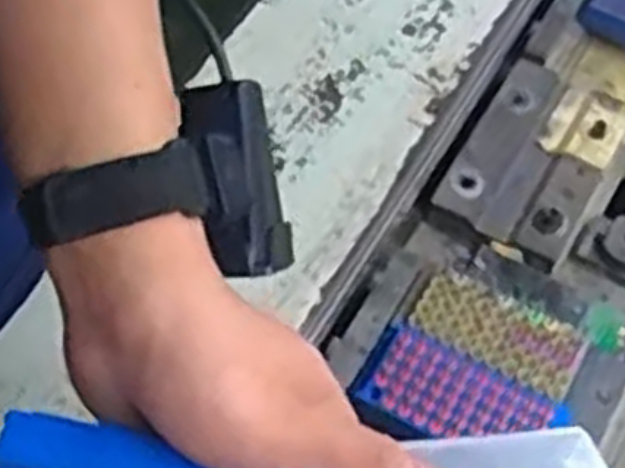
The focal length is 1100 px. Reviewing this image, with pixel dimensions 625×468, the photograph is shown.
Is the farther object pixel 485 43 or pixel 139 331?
pixel 485 43

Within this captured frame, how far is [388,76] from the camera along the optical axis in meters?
0.729

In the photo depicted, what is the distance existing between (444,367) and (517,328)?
0.052 metres

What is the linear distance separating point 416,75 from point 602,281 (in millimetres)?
181

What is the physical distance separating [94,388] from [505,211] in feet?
1.342

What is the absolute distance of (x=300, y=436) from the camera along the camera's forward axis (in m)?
0.368

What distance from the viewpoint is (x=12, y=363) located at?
601mm

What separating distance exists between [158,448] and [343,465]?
6.3 centimetres

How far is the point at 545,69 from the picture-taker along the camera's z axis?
0.797 meters

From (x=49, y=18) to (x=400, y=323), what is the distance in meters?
0.369

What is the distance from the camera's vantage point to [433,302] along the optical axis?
67.9 centimetres

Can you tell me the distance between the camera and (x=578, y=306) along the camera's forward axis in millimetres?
708

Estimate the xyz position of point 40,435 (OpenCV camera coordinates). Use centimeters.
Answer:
(-9.2, 6.8, 36.9)

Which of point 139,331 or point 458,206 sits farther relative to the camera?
point 458,206

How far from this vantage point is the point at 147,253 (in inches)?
14.14

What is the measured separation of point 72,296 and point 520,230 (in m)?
0.413

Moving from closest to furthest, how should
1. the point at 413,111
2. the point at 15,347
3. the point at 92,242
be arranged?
the point at 92,242 < the point at 15,347 < the point at 413,111

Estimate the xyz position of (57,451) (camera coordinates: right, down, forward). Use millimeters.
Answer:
(-85, 73, 368)

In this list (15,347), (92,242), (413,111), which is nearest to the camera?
(92,242)

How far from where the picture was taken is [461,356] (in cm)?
65.9

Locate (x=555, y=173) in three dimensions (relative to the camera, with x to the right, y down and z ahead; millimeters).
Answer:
(167, -42, 760)

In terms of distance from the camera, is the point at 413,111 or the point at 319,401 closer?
the point at 319,401

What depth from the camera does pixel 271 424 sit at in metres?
0.360
